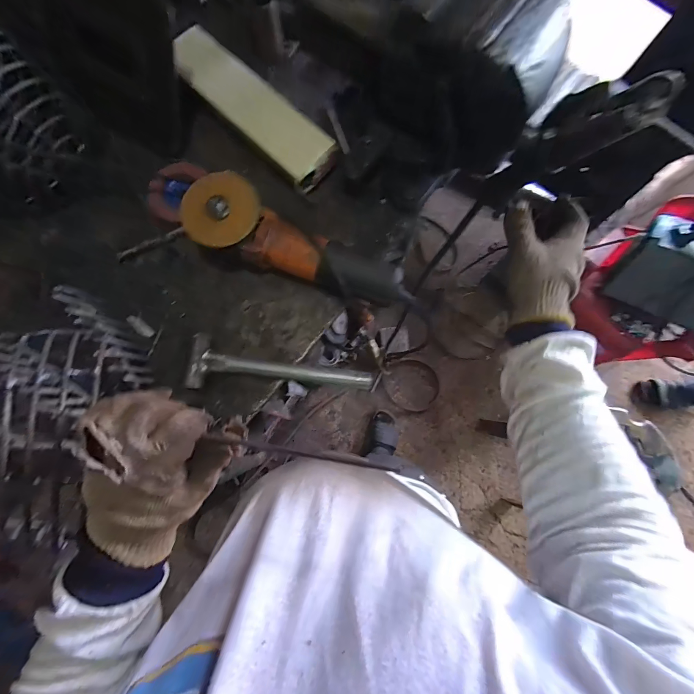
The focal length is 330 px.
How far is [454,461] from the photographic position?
1.26 metres

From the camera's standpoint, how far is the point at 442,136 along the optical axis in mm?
425

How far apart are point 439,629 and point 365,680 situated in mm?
48

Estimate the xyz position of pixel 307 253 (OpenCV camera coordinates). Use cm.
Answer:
(-4.9, -11.8, 42.2)

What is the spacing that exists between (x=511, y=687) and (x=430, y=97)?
50.6 cm

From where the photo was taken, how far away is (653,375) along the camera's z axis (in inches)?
55.04

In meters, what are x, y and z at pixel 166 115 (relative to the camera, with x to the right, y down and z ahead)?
(-0.252, -0.322, 0.465)

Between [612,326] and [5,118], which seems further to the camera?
[612,326]

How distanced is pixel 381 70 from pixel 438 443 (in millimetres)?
1171

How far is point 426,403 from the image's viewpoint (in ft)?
4.38

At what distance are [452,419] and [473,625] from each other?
1184 millimetres

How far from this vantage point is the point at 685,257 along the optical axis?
0.93 metres

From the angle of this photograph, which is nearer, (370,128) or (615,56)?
(370,128)

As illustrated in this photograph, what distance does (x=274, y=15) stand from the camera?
505 mm

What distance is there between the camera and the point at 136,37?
0.42m

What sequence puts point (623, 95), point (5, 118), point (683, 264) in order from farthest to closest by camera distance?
point (683, 264) → point (5, 118) → point (623, 95)

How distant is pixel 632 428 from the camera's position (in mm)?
899

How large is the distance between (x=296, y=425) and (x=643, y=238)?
1291 millimetres

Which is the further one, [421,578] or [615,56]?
[615,56]

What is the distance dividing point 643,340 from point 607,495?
121.7 centimetres

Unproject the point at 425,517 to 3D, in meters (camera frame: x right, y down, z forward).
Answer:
(0.070, 0.153, 0.299)

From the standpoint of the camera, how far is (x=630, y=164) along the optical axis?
3.557 feet

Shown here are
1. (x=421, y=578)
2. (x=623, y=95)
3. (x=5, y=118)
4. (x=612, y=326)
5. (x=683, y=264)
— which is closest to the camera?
(x=421, y=578)
